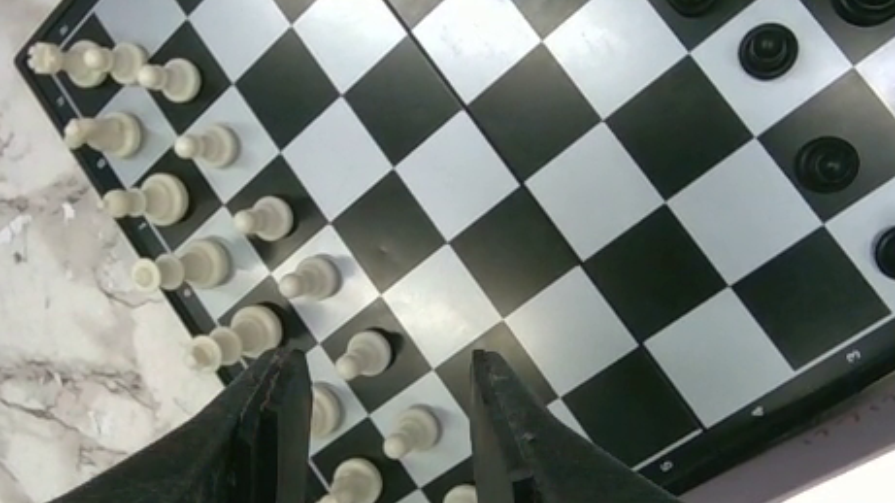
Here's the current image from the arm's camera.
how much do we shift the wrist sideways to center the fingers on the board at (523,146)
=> right by 4.0 cm
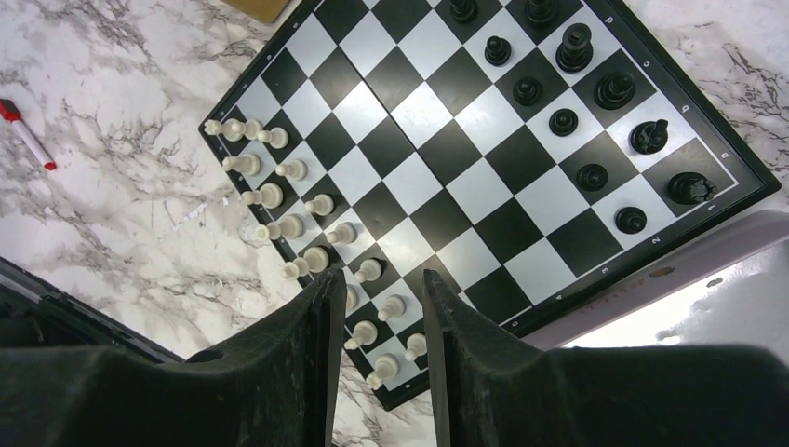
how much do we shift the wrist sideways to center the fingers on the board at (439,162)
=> right by 3.4 cm
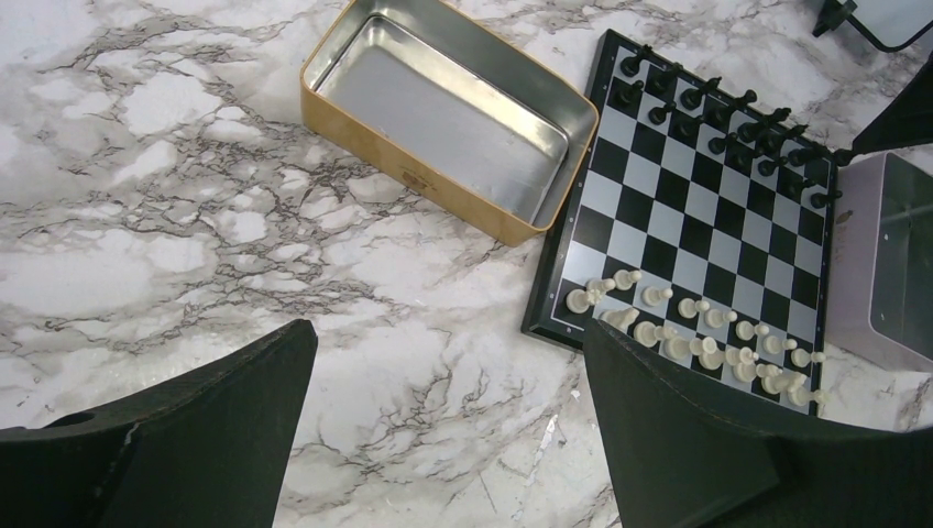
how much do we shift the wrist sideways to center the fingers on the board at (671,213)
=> right by 17.9 cm
